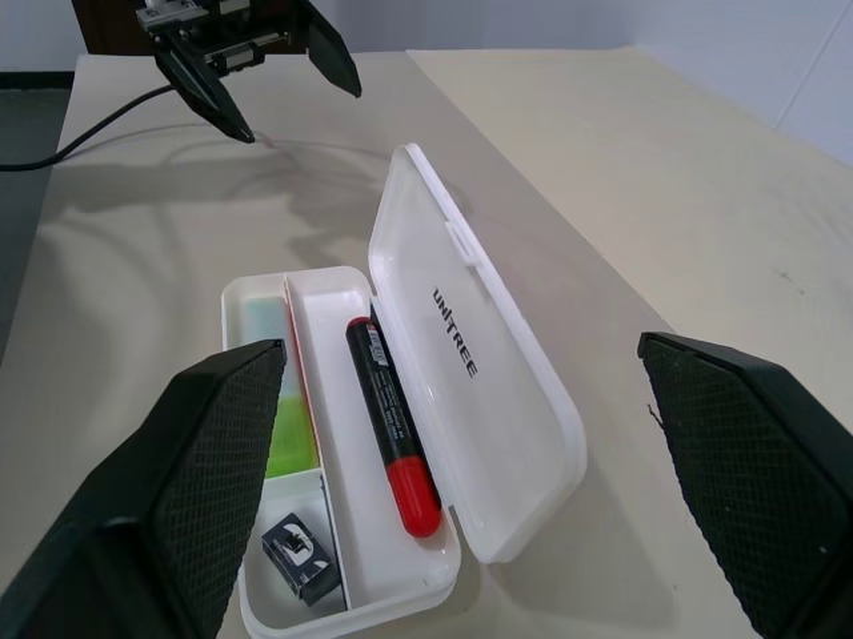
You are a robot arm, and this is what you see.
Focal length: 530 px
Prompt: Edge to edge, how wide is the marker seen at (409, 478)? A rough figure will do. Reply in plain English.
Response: Looks like 2 centimeters.

